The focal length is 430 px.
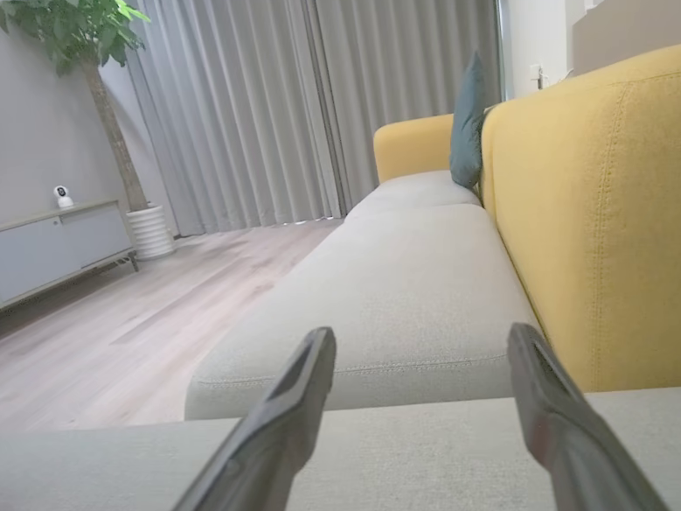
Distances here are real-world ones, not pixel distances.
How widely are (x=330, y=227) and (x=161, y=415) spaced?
2.39 metres

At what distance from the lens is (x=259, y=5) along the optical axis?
363.2 centimetres

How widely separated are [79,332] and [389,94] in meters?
2.68

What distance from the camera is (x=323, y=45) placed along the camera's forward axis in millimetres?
3596

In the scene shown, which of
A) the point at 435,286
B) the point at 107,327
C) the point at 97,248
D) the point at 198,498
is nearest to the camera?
the point at 198,498

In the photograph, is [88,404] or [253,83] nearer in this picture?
[88,404]

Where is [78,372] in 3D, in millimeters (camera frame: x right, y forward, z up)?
(-940, 1682, -428)

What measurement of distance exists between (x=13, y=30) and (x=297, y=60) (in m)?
1.77

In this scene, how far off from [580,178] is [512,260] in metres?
0.53

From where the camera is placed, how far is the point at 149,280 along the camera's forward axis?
9.440ft

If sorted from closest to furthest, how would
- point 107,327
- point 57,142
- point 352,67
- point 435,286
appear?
point 435,286 → point 107,327 → point 57,142 → point 352,67

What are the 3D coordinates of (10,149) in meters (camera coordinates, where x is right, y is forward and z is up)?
(-1.919, 2.905, 0.610)

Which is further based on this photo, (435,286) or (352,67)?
(352,67)

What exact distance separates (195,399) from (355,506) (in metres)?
0.42

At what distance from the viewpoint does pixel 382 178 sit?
114.57 inches

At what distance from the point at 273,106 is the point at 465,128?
2434 millimetres

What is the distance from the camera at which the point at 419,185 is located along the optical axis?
83.29 inches

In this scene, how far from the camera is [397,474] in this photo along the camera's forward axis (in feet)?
1.05

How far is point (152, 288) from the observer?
2688 mm

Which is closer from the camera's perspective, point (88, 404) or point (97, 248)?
point (88, 404)

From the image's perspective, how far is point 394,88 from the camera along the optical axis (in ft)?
11.64

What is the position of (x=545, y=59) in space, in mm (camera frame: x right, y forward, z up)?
(896, 1853, 861)

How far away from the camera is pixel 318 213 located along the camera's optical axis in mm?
3960
